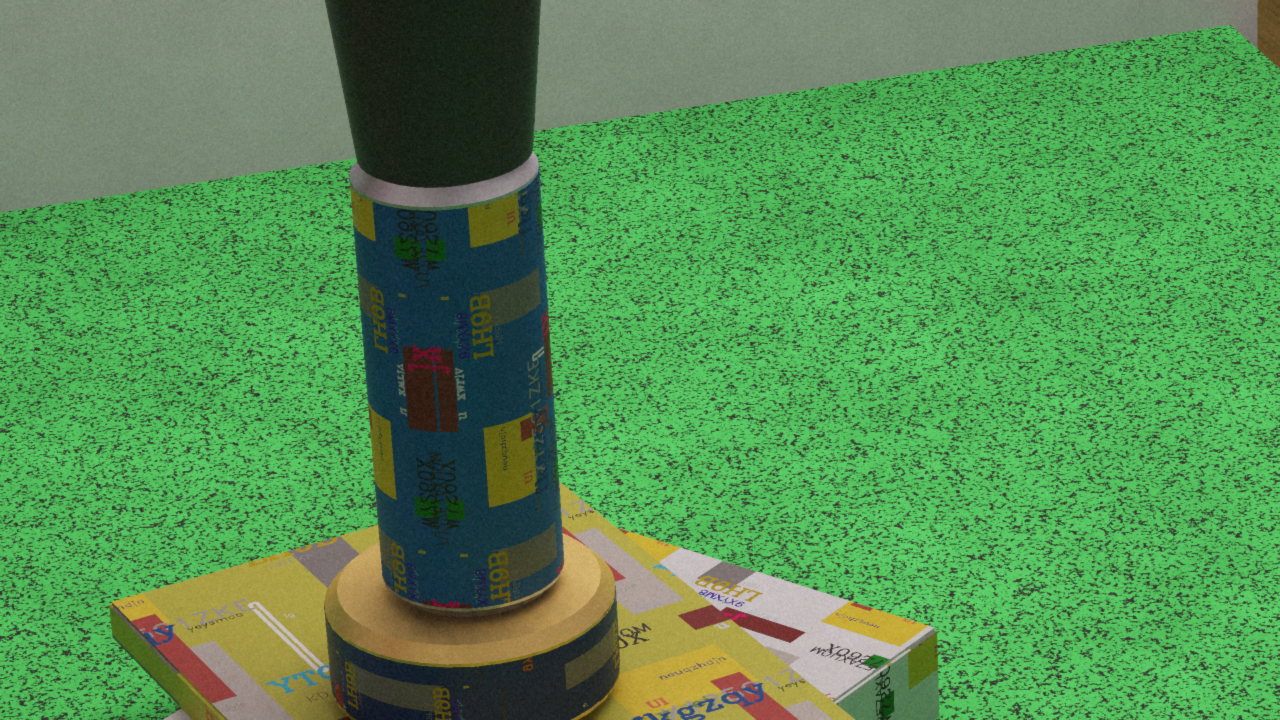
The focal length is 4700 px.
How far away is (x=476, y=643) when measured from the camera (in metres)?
1.334

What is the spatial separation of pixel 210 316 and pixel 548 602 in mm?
410

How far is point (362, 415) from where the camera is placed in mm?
1650

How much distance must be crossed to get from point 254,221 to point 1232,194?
37.4 centimetres

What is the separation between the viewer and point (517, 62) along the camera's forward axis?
4.213 ft

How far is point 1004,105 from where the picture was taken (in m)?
1.877

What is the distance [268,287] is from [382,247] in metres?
0.457

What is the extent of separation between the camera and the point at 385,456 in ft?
4.377

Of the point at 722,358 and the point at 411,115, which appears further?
the point at 722,358

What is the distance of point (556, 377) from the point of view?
1670mm

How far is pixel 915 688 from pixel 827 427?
21.4 cm

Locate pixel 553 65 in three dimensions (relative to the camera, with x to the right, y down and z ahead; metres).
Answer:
(-0.034, -0.117, 1.868)

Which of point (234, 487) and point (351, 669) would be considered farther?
point (234, 487)

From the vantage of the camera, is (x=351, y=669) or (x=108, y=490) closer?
(x=351, y=669)

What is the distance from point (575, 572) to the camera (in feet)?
4.494

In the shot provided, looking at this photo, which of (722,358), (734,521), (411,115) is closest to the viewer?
(411,115)

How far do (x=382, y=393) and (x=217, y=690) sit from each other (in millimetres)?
121

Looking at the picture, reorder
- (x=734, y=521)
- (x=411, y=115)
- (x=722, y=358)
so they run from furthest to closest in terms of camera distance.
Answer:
(x=722, y=358)
(x=734, y=521)
(x=411, y=115)

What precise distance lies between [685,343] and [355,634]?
367 mm

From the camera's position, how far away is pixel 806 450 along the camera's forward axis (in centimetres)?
160.8

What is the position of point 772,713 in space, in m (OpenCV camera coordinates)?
(0.038, 0.102, 1.360)

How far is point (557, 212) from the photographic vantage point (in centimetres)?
180.3

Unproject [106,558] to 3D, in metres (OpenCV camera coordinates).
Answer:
(-0.177, 0.066, 1.562)
